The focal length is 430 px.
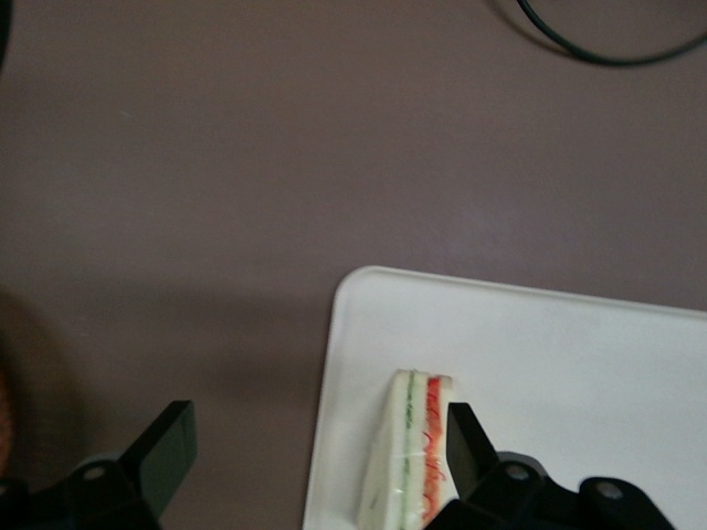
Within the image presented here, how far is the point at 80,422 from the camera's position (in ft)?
1.230

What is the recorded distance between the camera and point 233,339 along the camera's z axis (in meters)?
0.376

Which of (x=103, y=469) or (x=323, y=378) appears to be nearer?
(x=103, y=469)

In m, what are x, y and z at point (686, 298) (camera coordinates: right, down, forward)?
(0.294, 0.025, 0.379)

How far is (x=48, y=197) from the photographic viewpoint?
37.3cm

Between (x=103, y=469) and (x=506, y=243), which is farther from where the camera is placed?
(x=506, y=243)

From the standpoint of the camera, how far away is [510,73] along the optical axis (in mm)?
376

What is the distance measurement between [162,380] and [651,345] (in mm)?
434

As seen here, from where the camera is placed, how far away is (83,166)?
37.3 cm

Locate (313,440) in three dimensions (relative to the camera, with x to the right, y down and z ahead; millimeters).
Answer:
(-38, 149, 378)

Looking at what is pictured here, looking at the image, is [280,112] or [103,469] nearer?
[103,469]

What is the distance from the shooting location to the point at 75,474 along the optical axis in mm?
103

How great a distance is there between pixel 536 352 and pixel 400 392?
0.417 ft

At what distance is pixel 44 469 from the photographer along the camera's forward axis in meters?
0.374

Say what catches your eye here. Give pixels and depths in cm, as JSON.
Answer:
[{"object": "cream tray", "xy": [552, 353], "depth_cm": 37.8}, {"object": "sandwich", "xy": [413, 470], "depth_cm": 31.4}]

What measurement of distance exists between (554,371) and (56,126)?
488 mm

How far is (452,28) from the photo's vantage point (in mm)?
375

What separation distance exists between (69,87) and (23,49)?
0.050 m
